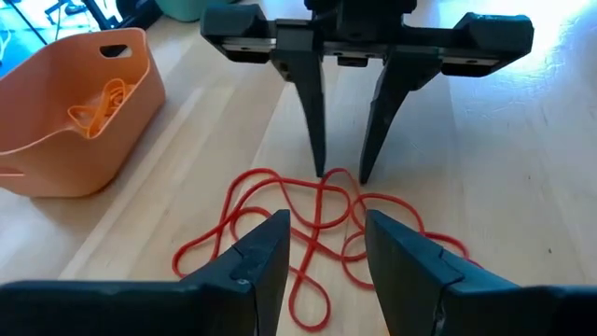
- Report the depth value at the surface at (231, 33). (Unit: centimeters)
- The surface at (231, 33) sits about 16.8 centimeters away.
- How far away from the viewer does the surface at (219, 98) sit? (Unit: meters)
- Maybe 0.278 meters.
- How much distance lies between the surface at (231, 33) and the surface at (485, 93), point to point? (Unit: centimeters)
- Looks like 19.0 centimeters.
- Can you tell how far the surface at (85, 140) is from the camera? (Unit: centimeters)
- It's about 19.4 centimeters away.
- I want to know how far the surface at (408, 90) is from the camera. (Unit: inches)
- It's roughly 6.4 inches from the lens.
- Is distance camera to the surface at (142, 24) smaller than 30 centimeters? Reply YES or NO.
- NO
